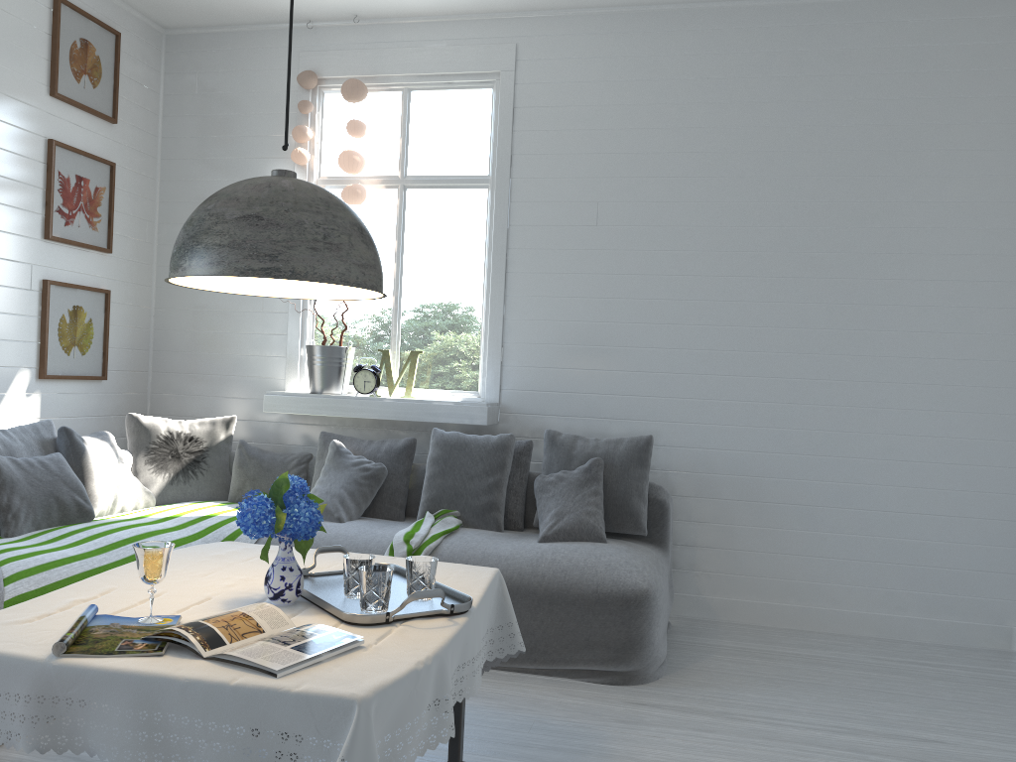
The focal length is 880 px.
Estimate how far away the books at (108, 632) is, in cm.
207.4
